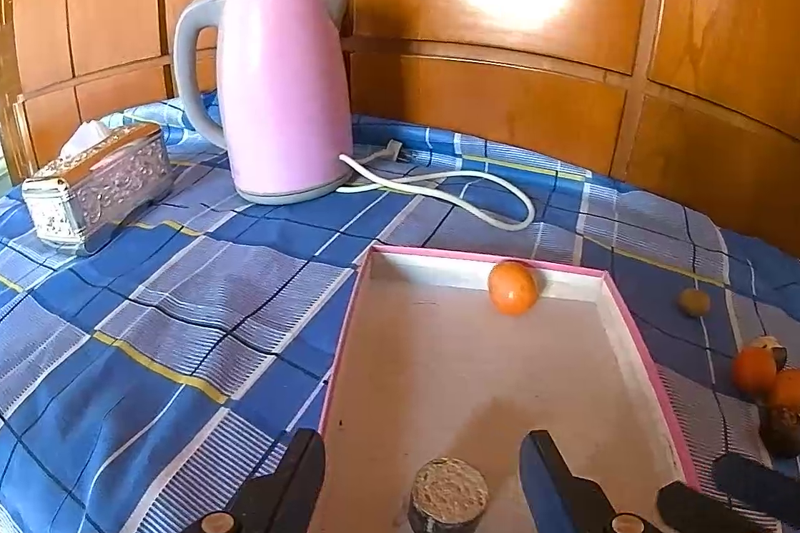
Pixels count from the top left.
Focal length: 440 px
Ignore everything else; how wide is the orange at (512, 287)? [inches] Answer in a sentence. The orange at (512, 287) is approximately 1.4 inches in width.
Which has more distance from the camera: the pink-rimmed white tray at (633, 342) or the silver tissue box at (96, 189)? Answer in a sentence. Between the silver tissue box at (96, 189) and the pink-rimmed white tray at (633, 342), the greater distance from the camera belongs to the silver tissue box.
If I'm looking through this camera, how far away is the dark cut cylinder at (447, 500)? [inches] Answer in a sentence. The distance between the lens and the dark cut cylinder at (447, 500) is 7.1 inches.
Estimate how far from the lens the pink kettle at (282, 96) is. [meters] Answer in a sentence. The range from the camera to the pink kettle at (282, 96) is 0.385 meters.
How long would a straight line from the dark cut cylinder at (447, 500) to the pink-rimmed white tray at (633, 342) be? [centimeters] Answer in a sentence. Between the dark cut cylinder at (447, 500) and the pink-rimmed white tray at (633, 342), the distance is 17.4 centimeters.
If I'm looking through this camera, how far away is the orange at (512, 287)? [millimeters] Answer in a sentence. From the lens, the orange at (512, 287) is about 307 millimeters away.
